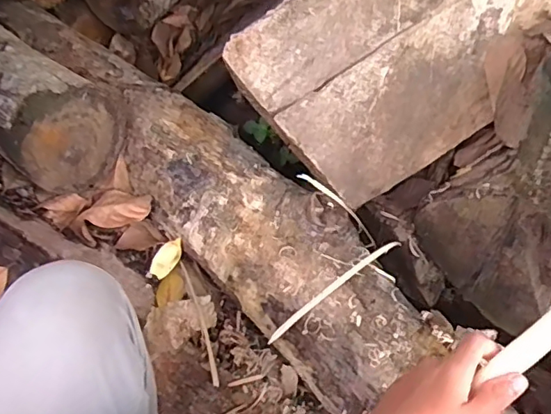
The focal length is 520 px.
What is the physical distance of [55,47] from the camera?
1052 mm

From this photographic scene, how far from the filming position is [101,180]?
0.880 m

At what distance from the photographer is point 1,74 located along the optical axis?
79.6 cm

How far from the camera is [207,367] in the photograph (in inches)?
29.07

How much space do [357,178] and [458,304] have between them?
24.4 cm

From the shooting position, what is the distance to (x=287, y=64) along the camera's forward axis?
2.391ft

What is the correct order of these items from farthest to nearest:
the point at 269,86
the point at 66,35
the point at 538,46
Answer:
the point at 66,35 > the point at 538,46 > the point at 269,86

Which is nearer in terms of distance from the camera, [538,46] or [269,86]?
[269,86]

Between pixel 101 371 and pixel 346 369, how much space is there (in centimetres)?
32.3

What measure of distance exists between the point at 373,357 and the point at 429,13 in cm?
48.0

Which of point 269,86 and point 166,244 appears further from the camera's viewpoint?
point 166,244

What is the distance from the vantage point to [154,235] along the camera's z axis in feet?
2.798

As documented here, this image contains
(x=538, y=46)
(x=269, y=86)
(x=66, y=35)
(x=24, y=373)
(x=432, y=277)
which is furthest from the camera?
(x=66, y=35)

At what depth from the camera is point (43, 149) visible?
767 millimetres

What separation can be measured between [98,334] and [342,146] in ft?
1.433

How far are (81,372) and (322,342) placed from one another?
0.324 metres

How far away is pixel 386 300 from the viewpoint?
27.43 inches

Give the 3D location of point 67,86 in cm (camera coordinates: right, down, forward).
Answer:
(-31.1, -17.6, 76.8)

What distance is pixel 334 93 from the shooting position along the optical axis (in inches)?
29.14

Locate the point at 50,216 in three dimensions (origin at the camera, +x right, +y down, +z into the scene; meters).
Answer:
(-0.379, 0.017, 0.854)

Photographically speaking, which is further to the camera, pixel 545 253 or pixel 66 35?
pixel 66 35

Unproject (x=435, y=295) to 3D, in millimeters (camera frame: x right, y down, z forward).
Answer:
(282, 161, 951)

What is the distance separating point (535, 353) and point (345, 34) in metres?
0.477
